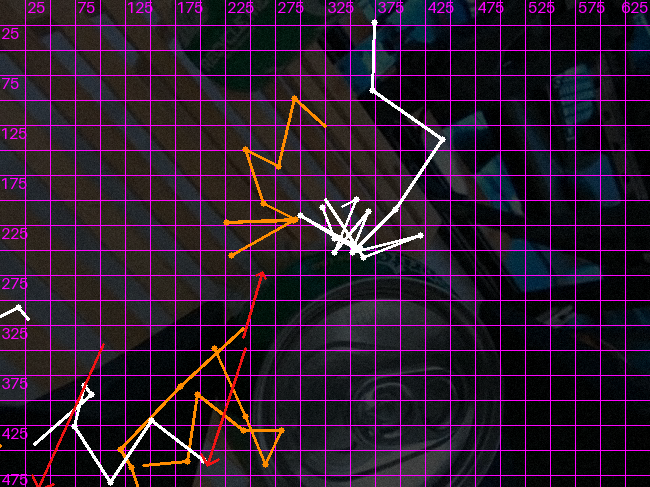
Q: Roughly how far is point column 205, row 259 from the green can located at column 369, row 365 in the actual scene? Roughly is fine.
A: 0.13 m
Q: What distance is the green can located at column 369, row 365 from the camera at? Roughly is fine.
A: 0.09 m
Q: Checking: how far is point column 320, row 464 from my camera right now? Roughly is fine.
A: 0.08 m
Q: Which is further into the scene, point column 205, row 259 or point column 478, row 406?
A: Point column 205, row 259
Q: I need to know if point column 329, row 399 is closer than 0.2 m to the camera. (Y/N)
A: Y
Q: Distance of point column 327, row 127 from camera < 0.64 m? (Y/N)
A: Y
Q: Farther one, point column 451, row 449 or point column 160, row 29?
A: Point column 160, row 29
